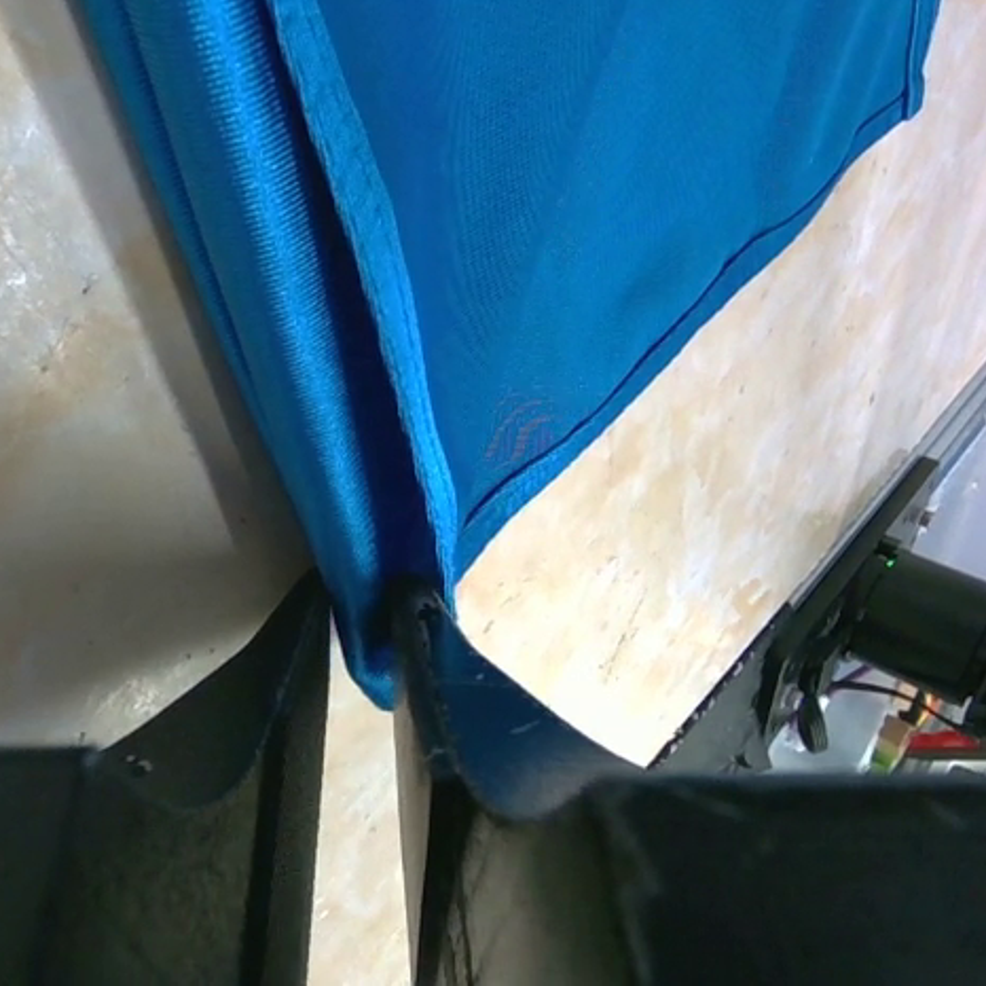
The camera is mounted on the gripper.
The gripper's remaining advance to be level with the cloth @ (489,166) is 0.043 meters.
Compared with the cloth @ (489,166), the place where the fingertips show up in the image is lower.
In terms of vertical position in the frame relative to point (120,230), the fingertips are further down.
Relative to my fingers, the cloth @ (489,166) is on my right.
